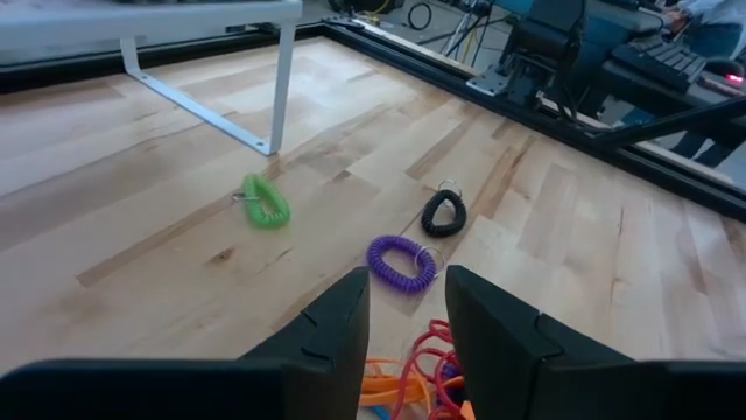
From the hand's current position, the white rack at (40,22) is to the left.
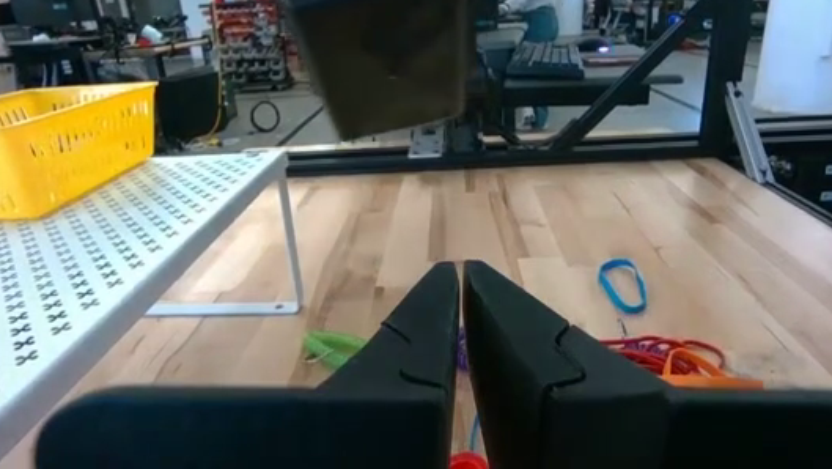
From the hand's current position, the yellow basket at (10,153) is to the left.
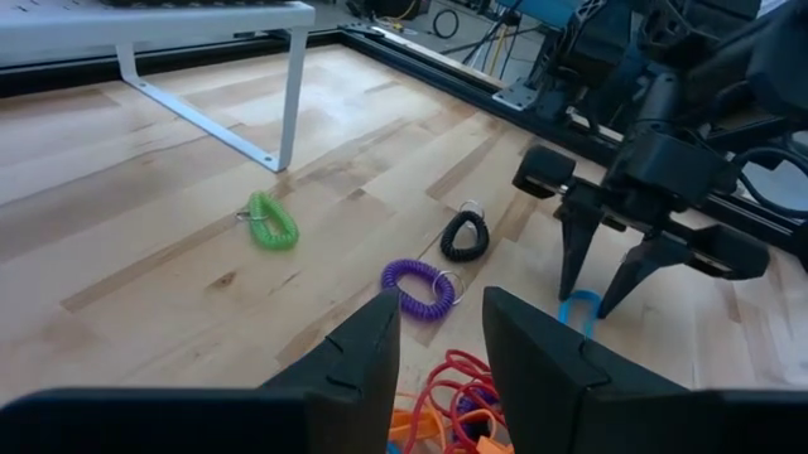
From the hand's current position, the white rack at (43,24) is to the left.
